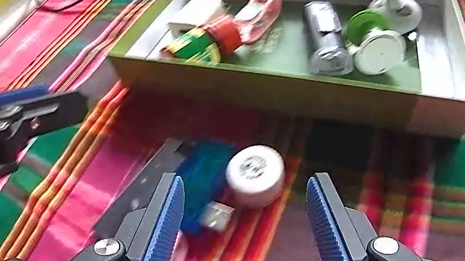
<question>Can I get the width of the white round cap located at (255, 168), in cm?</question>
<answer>2.9 centimetres.</answer>
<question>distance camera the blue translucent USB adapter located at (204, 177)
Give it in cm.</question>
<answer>17.4 centimetres.</answer>
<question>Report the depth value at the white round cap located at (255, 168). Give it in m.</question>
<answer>0.165 metres.</answer>
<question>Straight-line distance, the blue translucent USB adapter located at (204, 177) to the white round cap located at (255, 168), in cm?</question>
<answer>2.9 centimetres.</answer>
